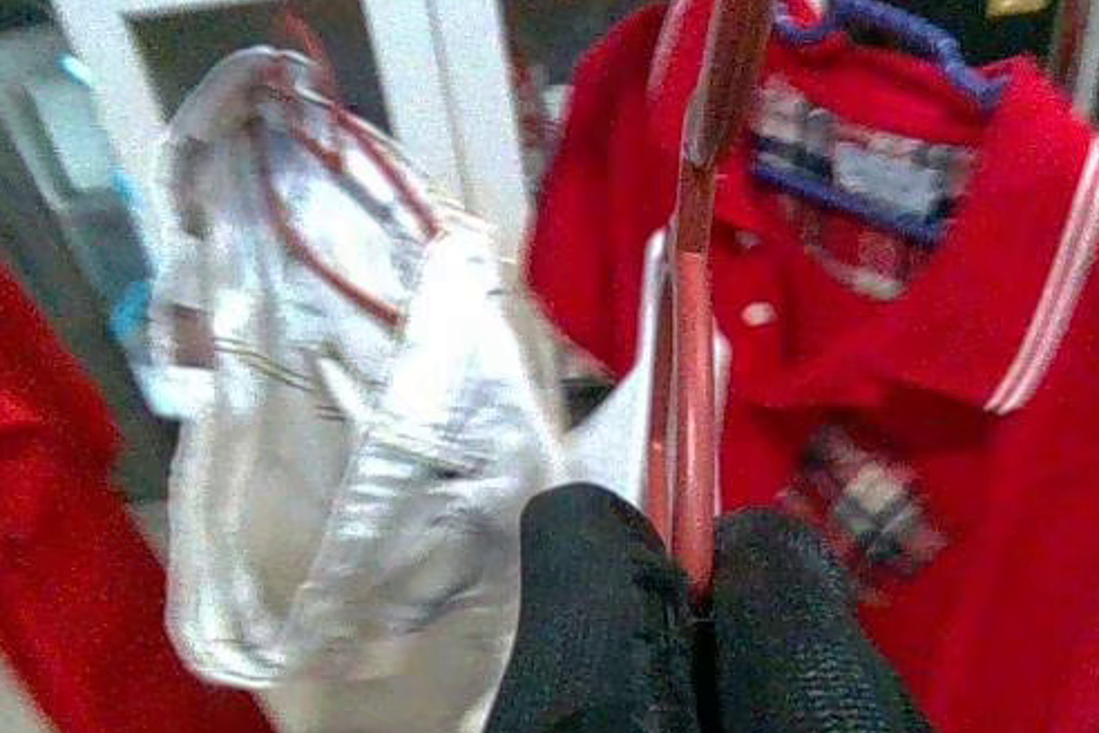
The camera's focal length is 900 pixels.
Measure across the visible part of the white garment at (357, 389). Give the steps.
Actual size ≈ 26.2 cm
Opposite edges: (347, 140), (370, 662)
Size in pixels = √((370 - 347)² + (662 - 140)²) = 523 px
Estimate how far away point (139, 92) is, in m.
0.900
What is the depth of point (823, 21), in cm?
38.6
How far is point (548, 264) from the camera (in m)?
0.555
